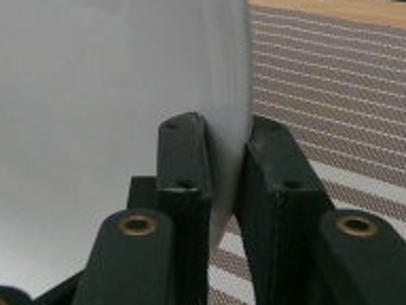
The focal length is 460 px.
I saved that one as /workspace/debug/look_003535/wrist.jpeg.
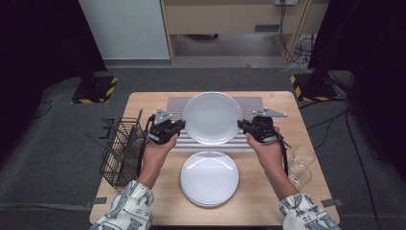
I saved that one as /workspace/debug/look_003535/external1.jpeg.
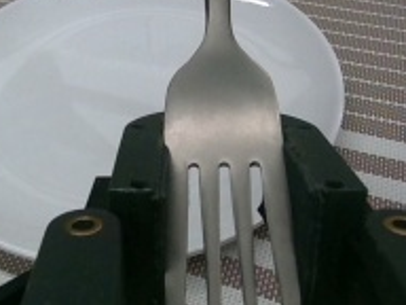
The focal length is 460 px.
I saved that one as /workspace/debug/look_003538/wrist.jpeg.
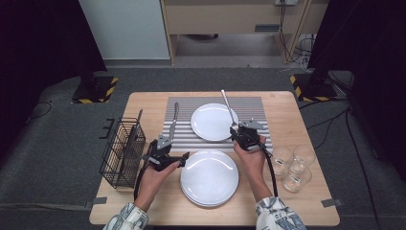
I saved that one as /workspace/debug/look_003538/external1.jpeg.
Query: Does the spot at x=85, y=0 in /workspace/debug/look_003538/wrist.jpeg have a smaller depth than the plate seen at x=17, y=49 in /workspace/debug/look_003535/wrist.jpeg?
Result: Nope
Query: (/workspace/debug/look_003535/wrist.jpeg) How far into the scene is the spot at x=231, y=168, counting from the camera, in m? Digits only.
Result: 0.094
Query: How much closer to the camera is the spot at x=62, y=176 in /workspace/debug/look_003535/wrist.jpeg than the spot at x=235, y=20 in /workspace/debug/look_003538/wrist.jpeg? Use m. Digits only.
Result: 0.096
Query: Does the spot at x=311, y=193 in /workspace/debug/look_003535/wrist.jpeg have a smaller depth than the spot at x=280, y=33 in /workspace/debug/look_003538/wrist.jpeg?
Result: Yep
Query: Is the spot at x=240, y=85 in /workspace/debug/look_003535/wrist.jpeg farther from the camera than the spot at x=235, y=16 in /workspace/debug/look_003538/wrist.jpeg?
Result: Nope
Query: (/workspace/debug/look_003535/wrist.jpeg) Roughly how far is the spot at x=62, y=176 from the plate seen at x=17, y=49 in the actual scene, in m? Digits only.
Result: 0.048
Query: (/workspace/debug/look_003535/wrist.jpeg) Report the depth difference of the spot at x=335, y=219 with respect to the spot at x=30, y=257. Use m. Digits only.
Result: -0.103
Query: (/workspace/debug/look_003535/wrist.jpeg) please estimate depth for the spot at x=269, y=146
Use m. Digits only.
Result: 0.089
